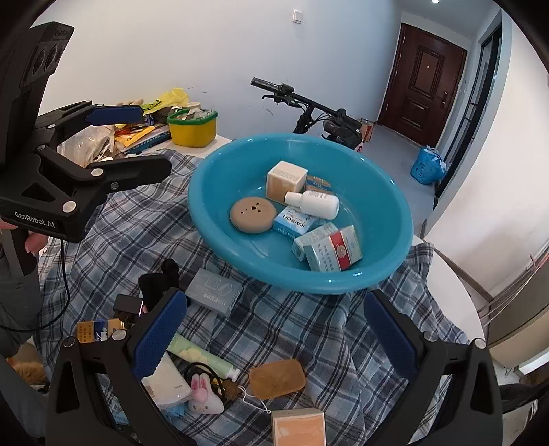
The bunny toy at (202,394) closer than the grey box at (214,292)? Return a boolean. True
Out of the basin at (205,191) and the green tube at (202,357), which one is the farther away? basin
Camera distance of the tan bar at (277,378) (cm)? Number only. 19.4
